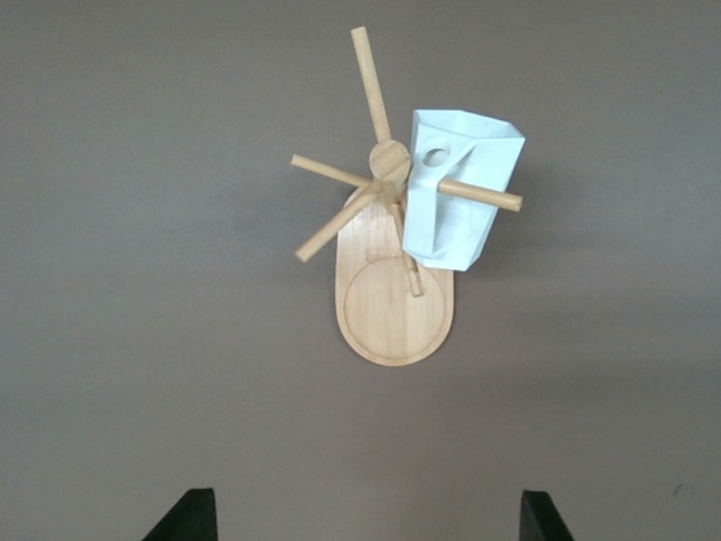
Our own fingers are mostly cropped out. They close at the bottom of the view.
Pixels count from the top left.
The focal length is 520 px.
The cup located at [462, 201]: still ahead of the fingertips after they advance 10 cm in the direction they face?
Yes
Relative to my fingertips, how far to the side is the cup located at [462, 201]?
5.3 cm right, more or less.
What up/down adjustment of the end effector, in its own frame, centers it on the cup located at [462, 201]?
Shift 13.1 cm up.
